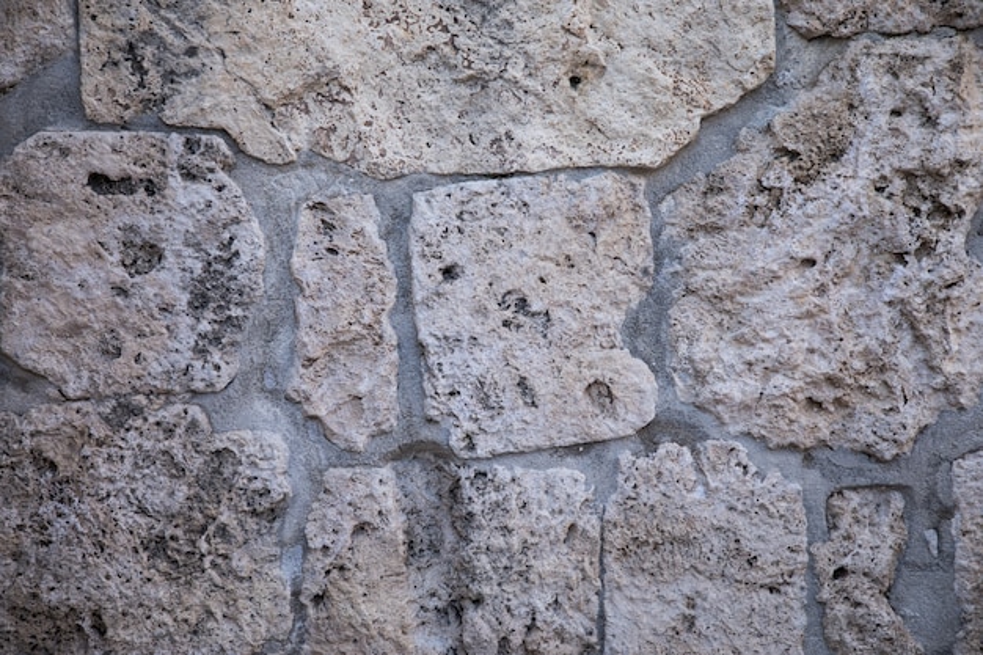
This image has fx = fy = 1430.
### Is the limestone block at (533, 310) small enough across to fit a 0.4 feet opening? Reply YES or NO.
NO

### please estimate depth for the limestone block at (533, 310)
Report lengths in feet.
4 feet

